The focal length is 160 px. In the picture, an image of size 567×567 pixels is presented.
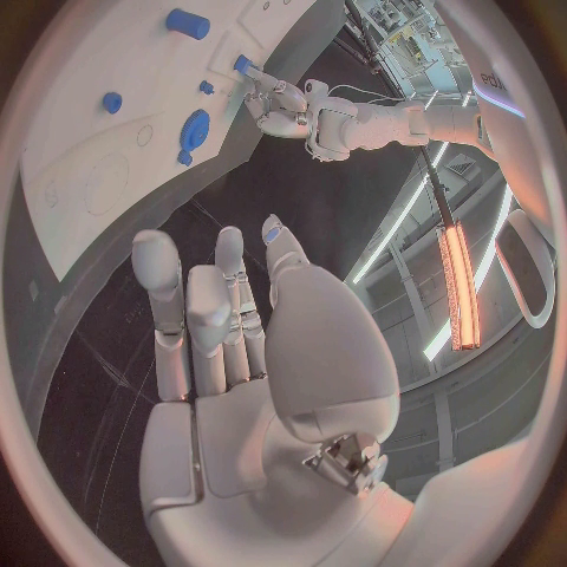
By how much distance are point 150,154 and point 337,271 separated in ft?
3.977

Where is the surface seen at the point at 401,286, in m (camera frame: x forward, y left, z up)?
(2.151, -2.014, -0.048)

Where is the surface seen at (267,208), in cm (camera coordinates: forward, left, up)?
(93.9, 6.4, 36.7)

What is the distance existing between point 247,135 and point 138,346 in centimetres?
83.4

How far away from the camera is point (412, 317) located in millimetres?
1805

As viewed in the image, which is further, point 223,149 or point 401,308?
point 401,308

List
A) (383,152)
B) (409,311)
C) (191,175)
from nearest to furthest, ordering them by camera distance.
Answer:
(191,175)
(383,152)
(409,311)

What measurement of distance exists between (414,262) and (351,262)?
188.7 centimetres

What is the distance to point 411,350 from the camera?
163.3 cm

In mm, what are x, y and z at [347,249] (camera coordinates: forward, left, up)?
(1111, -521, 197)

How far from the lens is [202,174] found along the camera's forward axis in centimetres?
36.4

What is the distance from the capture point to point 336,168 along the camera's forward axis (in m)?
0.852

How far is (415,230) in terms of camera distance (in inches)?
89.93

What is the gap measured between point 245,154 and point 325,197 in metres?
0.540

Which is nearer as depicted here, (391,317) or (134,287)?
(134,287)

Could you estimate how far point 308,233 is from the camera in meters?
1.030

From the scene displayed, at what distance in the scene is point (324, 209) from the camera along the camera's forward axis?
0.965 meters

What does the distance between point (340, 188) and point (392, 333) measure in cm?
203.1

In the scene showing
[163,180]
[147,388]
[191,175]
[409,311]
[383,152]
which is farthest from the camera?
[409,311]

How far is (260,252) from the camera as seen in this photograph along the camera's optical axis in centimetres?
104.9

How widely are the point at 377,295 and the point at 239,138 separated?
9.428 ft

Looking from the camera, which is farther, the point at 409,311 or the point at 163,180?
the point at 409,311

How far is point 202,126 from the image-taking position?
0.196 m
